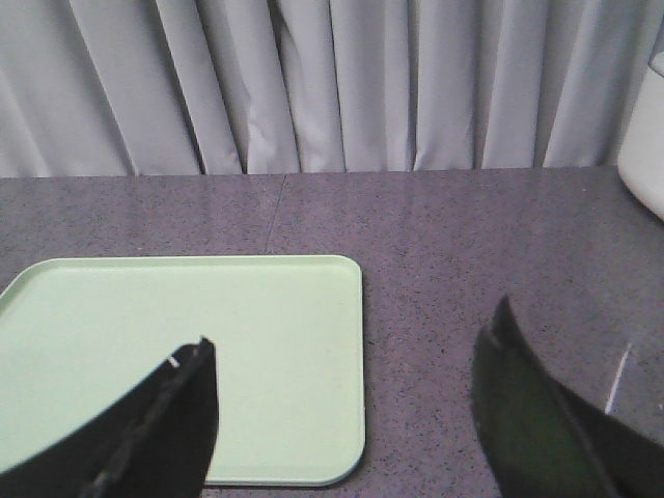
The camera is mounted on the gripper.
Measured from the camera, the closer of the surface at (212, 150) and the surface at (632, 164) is the surface at (632, 164).
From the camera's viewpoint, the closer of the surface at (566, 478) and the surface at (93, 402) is the surface at (566, 478).
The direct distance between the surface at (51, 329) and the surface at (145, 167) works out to 34.3 cm.
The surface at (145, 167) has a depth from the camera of 78.9 cm.
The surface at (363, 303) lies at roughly 52.2 cm from the camera.
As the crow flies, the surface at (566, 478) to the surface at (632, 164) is 66.9 cm.
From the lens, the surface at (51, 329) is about 50.9 cm away.
